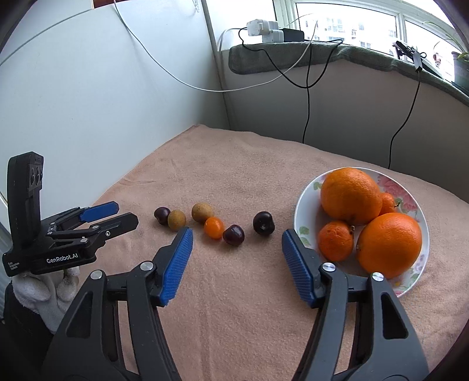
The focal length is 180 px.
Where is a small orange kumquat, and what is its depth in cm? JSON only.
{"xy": [213, 227], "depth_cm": 20.7}
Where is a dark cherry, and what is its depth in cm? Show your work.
Pixel: (162, 214)
Opposite edges: (159, 224), (163, 206)
Apparent span = sqrt((163 - 159)**2 + (224 - 206)**2) = 18 px
True span ~ 2.5 cm
Distance = focal length * true span / apparent span = 180 * 2.5 / 18 = 25.0 cm
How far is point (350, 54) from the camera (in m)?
0.242
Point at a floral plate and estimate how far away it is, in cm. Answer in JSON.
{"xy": [306, 193], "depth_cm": 19.8}
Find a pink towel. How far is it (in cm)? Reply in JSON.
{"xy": [234, 307], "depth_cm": 14.5}
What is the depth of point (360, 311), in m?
0.052
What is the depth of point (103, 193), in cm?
30.3
